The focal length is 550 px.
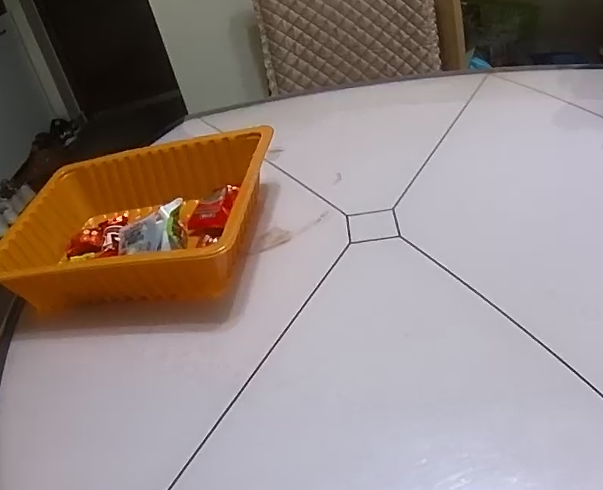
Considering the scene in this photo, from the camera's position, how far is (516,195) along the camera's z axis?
530 mm

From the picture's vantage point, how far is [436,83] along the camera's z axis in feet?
2.581

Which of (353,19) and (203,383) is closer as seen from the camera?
(203,383)

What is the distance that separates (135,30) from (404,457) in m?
3.158

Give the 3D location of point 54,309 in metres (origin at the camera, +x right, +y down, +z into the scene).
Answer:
(-0.249, 0.058, 0.529)

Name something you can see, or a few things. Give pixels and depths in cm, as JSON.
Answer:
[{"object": "snacks", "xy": [154, 228], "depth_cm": 53.7}]

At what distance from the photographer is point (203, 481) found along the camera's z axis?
1.112 ft

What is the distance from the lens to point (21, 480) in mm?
363

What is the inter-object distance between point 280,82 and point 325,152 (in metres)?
0.793

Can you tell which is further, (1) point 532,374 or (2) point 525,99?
(2) point 525,99

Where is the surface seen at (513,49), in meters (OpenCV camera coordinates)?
(0.610, -0.595, 1.498)

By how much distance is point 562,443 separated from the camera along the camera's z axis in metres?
0.311

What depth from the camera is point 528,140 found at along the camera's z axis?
61.3 centimetres

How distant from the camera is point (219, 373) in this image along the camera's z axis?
414 millimetres

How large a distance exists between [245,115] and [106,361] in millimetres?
470

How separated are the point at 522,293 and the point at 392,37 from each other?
1.059m

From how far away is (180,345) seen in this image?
44.9 centimetres

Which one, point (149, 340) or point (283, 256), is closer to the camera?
point (149, 340)
